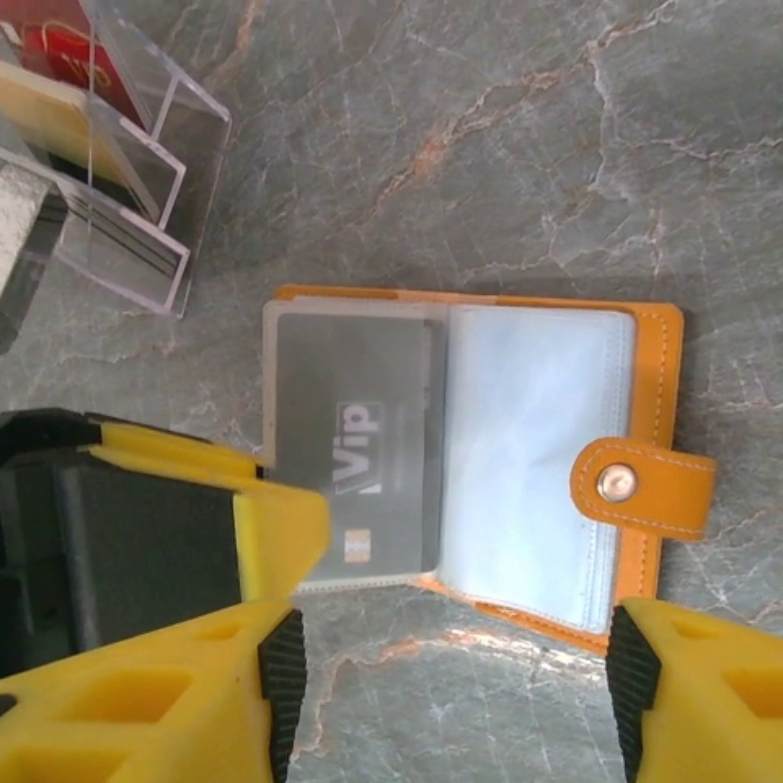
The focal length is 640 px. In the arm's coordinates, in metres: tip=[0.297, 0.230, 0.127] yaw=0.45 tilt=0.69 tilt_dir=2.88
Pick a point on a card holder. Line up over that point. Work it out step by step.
Card holder: at (627, 493)
Going straight down, the gripper lands at: (621, 519)
Offset right in the picture ~ 0.001 m
Offset up in the picture ~ 0.006 m
Picture right, in the arm's axes = (cos(yaw), sin(yaw)) = (cos(0.45), sin(0.45)) = (0.900, 0.435)
Picture up, in the arm's axes = (-sin(yaw), cos(yaw)) = (-0.435, 0.900)
Move = offset right * picture right + offset up * picture up = 0.001 * (0.900, 0.435) + 0.006 * (-0.435, 0.900) = (-0.002, 0.006) m
New position = tip + move = (0.297, 0.230) + (-0.002, 0.006) = (0.295, 0.236) m
Length of the move = sqrt((-0.002)**2 + 0.006**2) = 0.006 m
Lined up already (within 0.02 m)? 0.006 < 0.02, so yes
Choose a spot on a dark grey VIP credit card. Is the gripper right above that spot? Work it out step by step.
Dark grey VIP credit card: at (358, 384)
Going straight down, the gripper lands at: (621, 519)
Offset right in the picture ~ -0.084 m
Offset up in the picture ~ 0.034 m
Picture right, in the arm's axes = (cos(yaw), sin(yaw)) = (cos(0.45), sin(0.45)) = (0.900, 0.435)
Picture up, in the arm's axes = (-sin(yaw), cos(yaw)) = (-0.435, 0.900)
Move = offset right * picture right + offset up * picture up = -0.084 * (0.900, 0.435) + 0.034 * (-0.435, 0.900) = (-0.090, -0.006) m
New position = tip + move = (0.297, 0.230) + (-0.090, -0.006) = (0.207, 0.224) m
Length of the move = sqrt((-0.090)**2 + (-0.006)**2) = 0.090 m
Lined up (within 0.02 m)? 0.090 >= 0.02, so no
